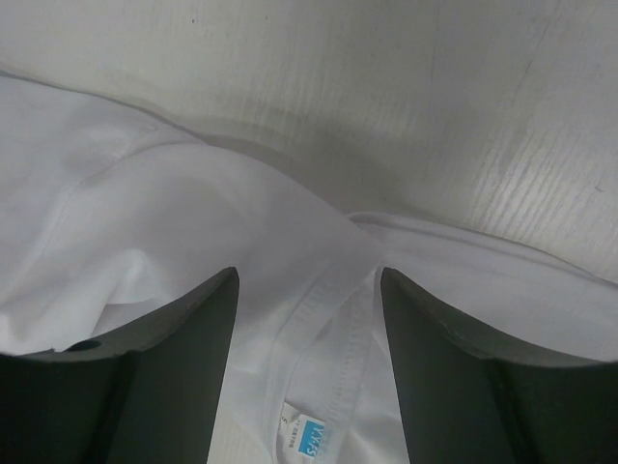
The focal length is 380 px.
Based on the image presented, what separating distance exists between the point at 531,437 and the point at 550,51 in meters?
0.156

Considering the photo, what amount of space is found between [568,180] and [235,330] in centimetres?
19.1

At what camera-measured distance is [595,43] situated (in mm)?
146

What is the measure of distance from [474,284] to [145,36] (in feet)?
0.697

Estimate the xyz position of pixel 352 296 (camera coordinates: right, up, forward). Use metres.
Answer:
(0.023, -0.032, 0.204)

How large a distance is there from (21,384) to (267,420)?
0.736 ft

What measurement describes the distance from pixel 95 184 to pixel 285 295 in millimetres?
138

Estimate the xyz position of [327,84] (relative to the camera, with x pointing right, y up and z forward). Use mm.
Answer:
(8, 72, 178)

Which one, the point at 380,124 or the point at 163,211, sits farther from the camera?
the point at 163,211

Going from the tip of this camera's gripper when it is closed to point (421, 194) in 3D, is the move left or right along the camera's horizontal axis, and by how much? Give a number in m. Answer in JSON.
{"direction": "right", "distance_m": 0.055}

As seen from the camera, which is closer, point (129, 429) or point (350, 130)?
point (129, 429)

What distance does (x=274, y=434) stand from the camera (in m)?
0.246

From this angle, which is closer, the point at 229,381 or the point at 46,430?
the point at 46,430

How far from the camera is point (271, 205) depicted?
0.203 metres

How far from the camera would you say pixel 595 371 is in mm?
42

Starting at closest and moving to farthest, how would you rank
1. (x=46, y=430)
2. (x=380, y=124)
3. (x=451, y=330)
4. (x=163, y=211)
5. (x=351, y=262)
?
(x=46, y=430)
(x=451, y=330)
(x=380, y=124)
(x=351, y=262)
(x=163, y=211)

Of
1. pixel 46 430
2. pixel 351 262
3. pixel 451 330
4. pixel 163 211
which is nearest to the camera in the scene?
pixel 46 430

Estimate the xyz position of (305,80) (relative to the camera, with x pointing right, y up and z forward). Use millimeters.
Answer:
(-2, 75, 181)

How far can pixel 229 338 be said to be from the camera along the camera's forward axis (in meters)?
0.136

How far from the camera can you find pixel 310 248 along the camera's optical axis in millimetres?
204

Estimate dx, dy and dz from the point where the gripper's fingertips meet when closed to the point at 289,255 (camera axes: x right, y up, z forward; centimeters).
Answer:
(-1.0, 0.7, 5.8)

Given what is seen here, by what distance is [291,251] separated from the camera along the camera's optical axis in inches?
8.15

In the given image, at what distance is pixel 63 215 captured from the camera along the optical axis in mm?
247

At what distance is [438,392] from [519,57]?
0.142 m

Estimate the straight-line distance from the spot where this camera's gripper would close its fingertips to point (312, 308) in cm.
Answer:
6.7

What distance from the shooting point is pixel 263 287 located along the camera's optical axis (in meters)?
0.216

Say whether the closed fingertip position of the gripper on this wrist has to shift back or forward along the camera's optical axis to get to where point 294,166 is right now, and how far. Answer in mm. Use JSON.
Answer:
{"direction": "forward", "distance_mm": 44}
